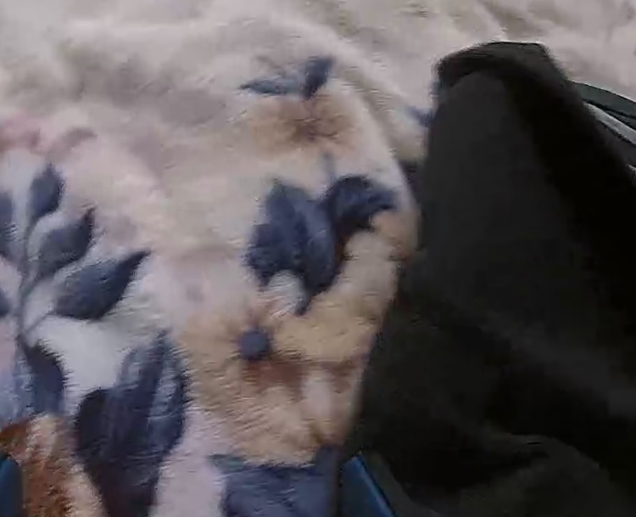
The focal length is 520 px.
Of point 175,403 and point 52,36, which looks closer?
point 175,403

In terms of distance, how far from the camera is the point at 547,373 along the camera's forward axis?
0.457ft

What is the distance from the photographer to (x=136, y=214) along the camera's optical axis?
6.27 inches

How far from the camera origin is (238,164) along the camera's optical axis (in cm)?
17.5

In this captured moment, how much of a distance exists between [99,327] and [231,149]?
7.7cm

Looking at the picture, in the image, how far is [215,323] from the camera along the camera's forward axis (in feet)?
0.483

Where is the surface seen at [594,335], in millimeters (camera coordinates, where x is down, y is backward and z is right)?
(21, -149, 90)

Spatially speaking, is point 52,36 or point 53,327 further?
point 52,36

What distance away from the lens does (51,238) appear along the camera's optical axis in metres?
0.148

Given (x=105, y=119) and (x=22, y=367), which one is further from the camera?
(x=105, y=119)

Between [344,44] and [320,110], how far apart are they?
47 millimetres

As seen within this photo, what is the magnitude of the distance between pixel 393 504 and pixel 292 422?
4.6 cm

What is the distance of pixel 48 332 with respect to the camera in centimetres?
13.4

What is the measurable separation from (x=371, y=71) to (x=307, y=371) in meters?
0.131

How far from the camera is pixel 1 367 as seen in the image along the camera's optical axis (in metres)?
0.126

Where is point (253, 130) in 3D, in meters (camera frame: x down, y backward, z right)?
(-0.046, -0.183, -0.022)

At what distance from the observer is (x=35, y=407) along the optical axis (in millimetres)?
123

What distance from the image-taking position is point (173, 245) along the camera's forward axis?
15.6cm

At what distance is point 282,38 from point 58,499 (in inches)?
7.55

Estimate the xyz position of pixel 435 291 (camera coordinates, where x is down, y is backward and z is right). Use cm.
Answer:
(0.9, -15.0, 3.5)

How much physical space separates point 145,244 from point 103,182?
30 millimetres
